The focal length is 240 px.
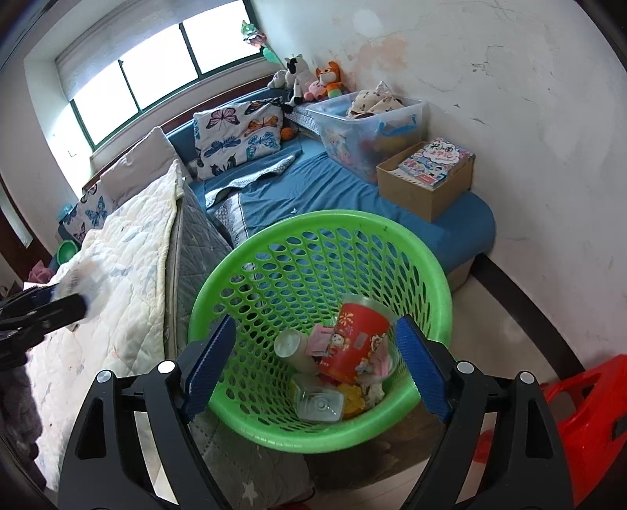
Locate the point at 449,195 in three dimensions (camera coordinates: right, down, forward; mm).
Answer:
(388, -168, 612)

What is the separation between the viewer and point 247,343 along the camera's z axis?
31.0cm

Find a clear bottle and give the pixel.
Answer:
(317, 402)

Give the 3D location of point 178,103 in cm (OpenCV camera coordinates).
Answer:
(-125.9, -137.3, 164.2)

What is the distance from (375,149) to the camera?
712 mm

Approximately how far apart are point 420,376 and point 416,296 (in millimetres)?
179

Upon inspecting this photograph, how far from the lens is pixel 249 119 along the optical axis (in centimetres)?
129.6

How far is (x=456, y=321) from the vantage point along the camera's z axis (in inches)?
29.33

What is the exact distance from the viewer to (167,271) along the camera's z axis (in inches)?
10.67

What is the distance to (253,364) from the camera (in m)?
0.303

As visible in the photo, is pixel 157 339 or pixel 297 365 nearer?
pixel 157 339

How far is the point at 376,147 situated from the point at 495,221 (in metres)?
0.468

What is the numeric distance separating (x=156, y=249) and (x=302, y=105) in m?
1.273

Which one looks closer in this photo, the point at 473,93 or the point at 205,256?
the point at 205,256

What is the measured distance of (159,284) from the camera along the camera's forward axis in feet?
0.810

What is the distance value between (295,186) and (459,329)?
823 mm

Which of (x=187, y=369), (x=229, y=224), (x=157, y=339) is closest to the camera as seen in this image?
(x=187, y=369)

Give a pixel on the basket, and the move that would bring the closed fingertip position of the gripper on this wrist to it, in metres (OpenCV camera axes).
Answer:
[438,274], offset (0.113, -0.016, 0.074)

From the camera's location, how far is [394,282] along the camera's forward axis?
299 millimetres
